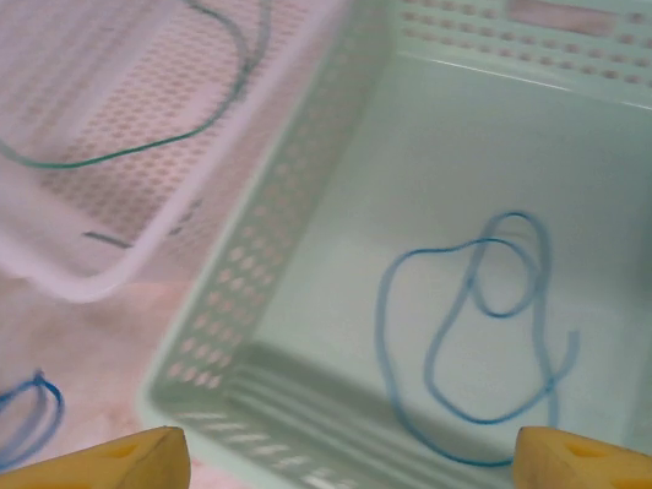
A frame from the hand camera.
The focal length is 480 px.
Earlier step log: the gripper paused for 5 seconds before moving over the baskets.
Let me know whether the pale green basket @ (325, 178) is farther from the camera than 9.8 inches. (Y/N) Y.
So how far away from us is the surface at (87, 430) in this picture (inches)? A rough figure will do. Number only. 13
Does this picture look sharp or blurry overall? Blurry
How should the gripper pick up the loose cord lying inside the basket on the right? Pinch it gently at one strand and lift slowly so the loops don't tangle or snag.
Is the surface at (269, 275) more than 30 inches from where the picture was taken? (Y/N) N.
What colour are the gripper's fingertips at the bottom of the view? Yellow-orange
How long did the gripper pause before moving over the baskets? 5 seconds
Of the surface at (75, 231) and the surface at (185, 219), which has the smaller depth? surface at (185, 219)
